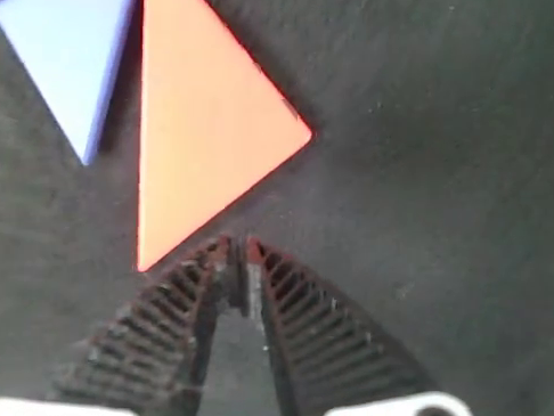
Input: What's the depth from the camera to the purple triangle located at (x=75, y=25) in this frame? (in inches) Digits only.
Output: 5.4
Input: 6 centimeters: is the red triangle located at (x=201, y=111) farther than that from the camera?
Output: yes
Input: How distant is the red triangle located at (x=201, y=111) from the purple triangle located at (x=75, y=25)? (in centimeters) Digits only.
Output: 4.0
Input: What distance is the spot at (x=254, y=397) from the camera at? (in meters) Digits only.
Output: 0.188
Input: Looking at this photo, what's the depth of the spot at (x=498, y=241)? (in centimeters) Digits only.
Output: 16.9
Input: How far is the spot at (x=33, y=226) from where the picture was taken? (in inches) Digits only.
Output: 6.3
